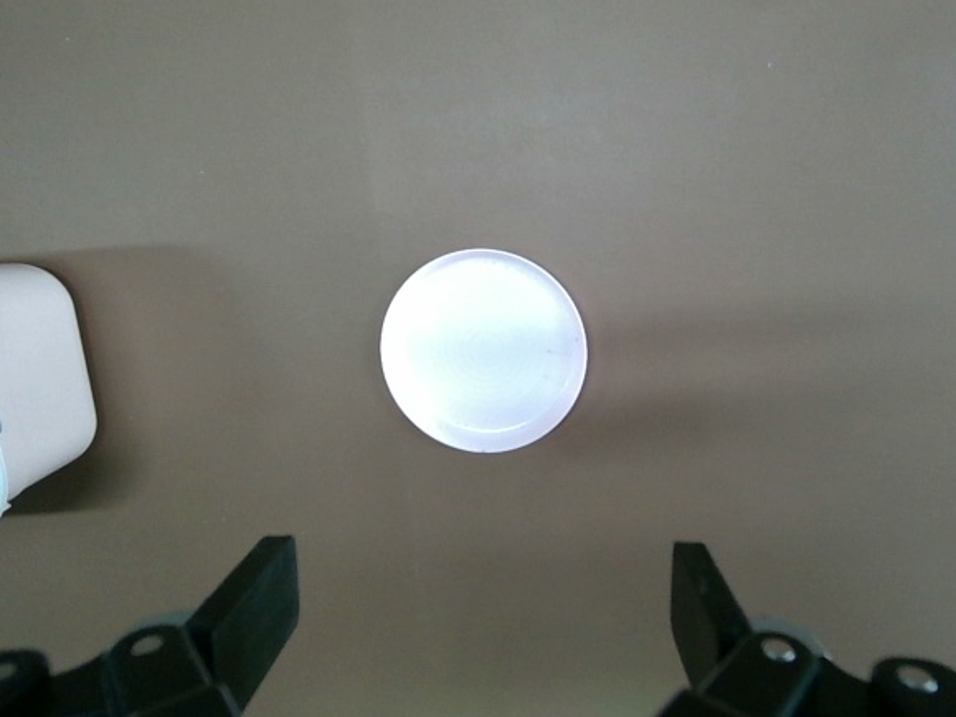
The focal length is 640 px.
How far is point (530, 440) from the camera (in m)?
0.576
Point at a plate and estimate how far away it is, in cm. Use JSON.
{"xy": [482, 329], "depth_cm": 57.9}
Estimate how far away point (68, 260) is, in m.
0.607
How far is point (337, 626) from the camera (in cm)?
64.7
